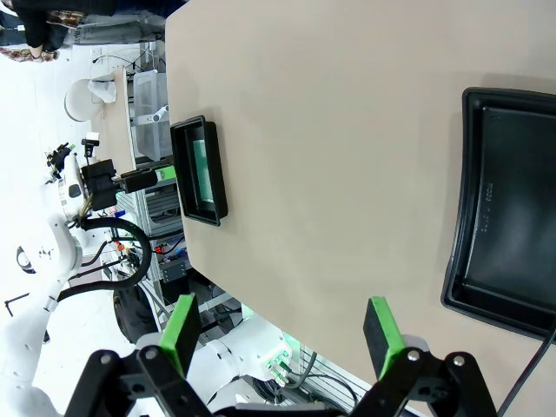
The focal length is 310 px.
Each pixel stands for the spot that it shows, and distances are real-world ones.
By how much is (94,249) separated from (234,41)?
1.57 m

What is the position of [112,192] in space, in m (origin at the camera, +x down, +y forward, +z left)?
(-0.044, 0.510, 0.300)

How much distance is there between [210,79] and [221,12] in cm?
11.8

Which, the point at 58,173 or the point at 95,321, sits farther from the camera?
the point at 95,321

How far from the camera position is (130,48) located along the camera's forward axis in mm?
2578

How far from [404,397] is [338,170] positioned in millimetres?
296

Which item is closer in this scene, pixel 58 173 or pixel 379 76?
pixel 379 76

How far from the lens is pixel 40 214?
42.3 cm

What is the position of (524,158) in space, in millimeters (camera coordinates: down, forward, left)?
(-47, 191, -199)

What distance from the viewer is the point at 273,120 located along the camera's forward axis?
0.40m

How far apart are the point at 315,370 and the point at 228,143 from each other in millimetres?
565

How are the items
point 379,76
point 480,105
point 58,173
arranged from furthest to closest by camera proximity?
point 58,173
point 379,76
point 480,105

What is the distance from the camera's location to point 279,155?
16.15 inches

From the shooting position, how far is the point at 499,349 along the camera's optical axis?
0.24 meters

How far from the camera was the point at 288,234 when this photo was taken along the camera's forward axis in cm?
43.9

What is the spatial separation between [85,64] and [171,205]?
1.75m

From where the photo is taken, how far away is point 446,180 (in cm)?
25.3

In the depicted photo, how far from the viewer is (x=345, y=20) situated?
0.28 metres

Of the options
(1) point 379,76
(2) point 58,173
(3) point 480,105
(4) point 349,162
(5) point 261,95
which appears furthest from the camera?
(2) point 58,173

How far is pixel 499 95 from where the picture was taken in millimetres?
173

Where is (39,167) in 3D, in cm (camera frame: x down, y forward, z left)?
(-46.2, 226.8, 222.2)

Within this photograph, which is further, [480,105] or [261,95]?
[261,95]
